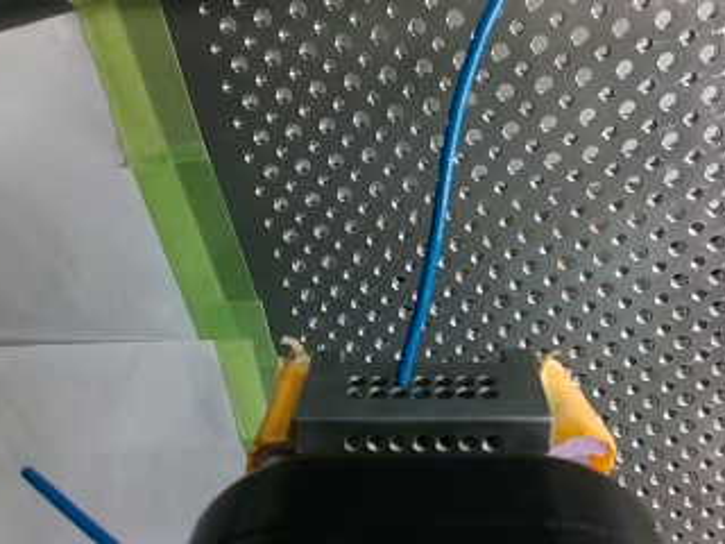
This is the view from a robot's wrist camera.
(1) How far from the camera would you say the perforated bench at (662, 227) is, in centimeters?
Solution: approximately 36.7 cm
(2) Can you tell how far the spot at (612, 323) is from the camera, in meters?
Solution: approximately 0.397 m
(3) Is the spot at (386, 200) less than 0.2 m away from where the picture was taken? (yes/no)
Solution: no
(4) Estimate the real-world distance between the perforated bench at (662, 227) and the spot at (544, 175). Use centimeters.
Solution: approximately 7.1 cm
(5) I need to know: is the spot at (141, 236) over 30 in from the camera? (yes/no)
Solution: no
